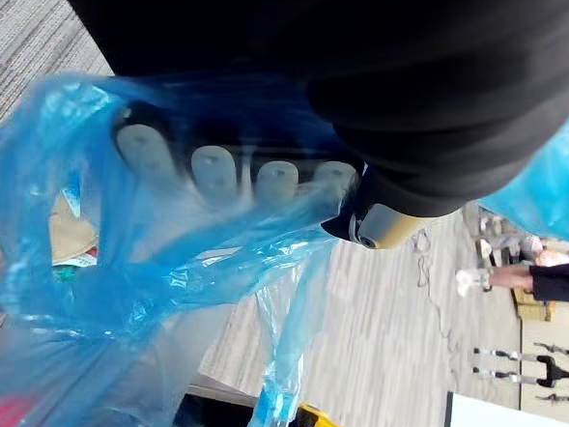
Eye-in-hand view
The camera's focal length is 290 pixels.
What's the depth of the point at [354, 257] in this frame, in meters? about 1.287 meters
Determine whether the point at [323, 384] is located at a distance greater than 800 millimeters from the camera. yes
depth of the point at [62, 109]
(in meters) about 0.076 meters
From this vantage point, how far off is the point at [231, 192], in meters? about 0.083 meters
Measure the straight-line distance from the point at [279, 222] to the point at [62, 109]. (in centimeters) about 6.6 centimeters
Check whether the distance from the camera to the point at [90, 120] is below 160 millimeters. yes
